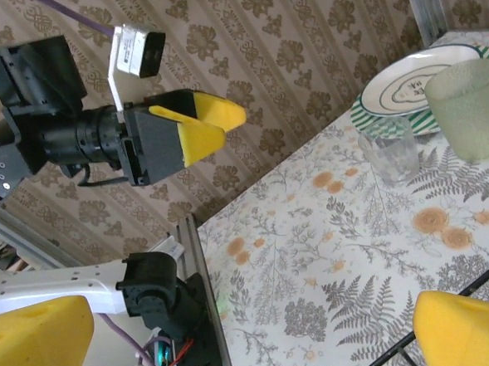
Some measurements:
### Sliding the camera sideways to centre the pale green tumbler, which way should it move, left or right?
right

### Is the pale green tumbler's center x pixel coordinate less than the cup's?
no

